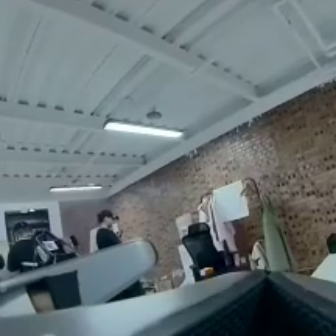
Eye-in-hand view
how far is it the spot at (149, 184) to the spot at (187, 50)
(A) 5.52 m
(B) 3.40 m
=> B
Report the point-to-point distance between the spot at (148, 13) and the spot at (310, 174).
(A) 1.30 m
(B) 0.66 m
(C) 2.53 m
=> C
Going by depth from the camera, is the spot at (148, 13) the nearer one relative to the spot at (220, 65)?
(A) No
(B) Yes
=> B
